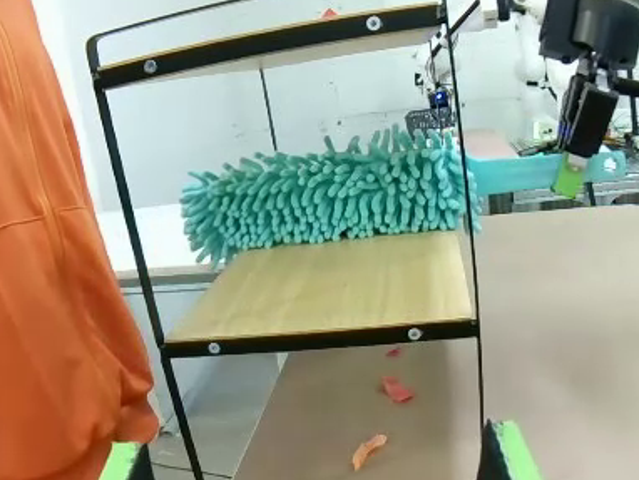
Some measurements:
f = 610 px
is the surface at 489,62 nearer to camera compared to the surface at 529,342
Write 1 for yes and 0 for no. 0
What's the camera's distance to the surface at 226,136? Roughly is fine. Tell me briefly. Depth: 3418 mm.
The surface at 330,295: less than 900 mm from camera? Write 1 for yes and 0 for no. 1
Give the depth of the surface at 561,218 relative to the camera. Roughly is fine. Tell me briefly. About 1032 mm from the camera.
What's the distance between the surface at 402,166 and the surface at 439,410? Roughly is fine. Tell me briefly. About 226 mm.
